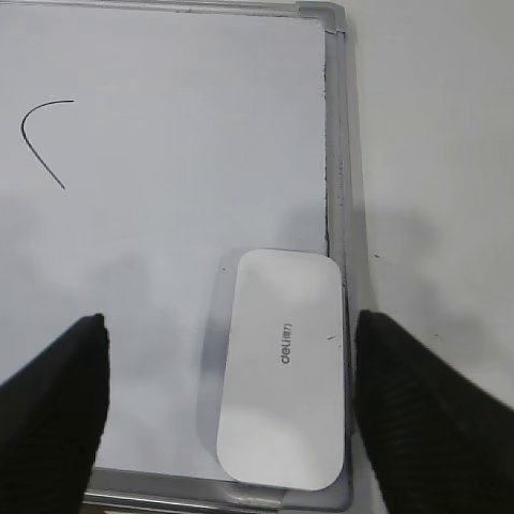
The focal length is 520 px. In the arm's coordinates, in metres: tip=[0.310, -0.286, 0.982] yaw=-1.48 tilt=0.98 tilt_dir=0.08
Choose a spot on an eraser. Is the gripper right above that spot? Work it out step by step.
Eraser: at (282, 366)
Where the gripper would land: (219, 459)
Offset right in the picture: about 0.032 m
Offset up in the picture: about 0.042 m
Picture right, in the arm's axes = (cos(yaw), sin(yaw)) = (cos(-1.48), sin(-1.48)) = (0.091, -0.996)
Picture up, in the arm's axes = (-sin(yaw), cos(yaw)) = (0.996, 0.091)
Move = offset right * picture right + offset up * picture up = 0.032 * (0.091, -0.996) + 0.042 * (0.996, 0.091) = (0.045, -0.028) m
New position = tip + move = (0.310, -0.286) + (0.045, -0.028) = (0.355, -0.314) m
Distance to move = sqrt(0.045^2 + (-0.028)^2) = 0.053 m
Lined up (within 0.02 m)? 0.053 >= 0.02, so no
